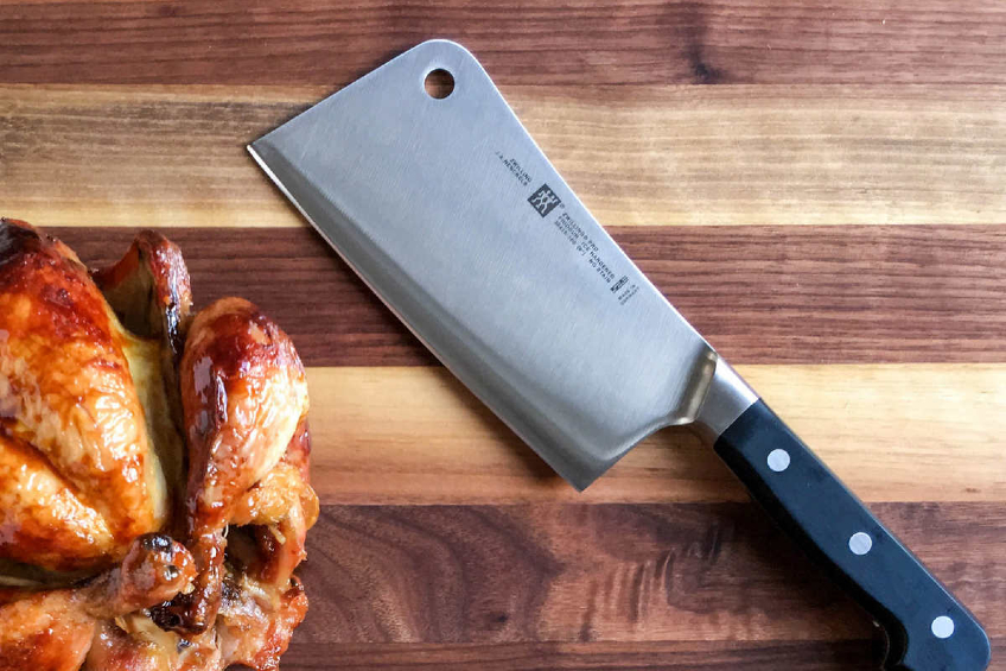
lens-to-browned chicken leg near <229, 434> distance: 40.7 centimetres.
depth of the knife bolster near <723, 402>: 48.6 centimetres.
the black knife handle near <853, 545> distance from lens: 47.8 centimetres.
the meat cleaver near <568, 320> depth value: 49.8 centimetres.
measured distance the black knife handle near <853, 545> to the meat cleaver near <568, 320>: 11.9 centimetres.
pixel <599, 559> camera depth: 50.1 centimetres.
